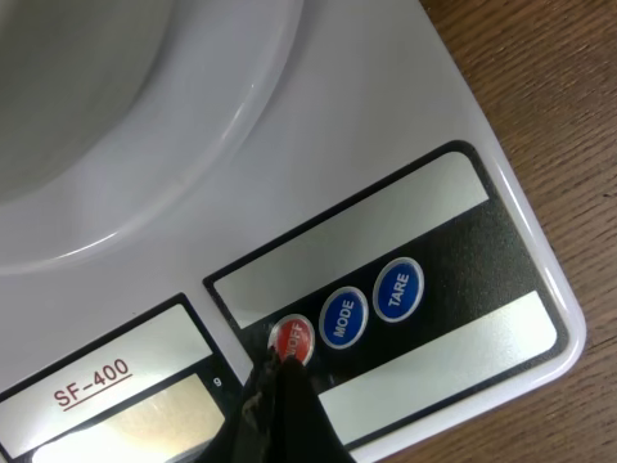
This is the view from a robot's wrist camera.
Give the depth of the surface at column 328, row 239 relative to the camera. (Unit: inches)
3.8 inches
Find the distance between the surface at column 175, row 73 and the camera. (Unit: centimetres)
7.9 centimetres
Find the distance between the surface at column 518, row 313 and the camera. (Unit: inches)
3.8 inches
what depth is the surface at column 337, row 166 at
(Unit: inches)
3.7 inches
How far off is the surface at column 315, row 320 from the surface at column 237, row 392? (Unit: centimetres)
2.7 centimetres
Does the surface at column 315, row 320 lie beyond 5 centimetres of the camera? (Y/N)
Y
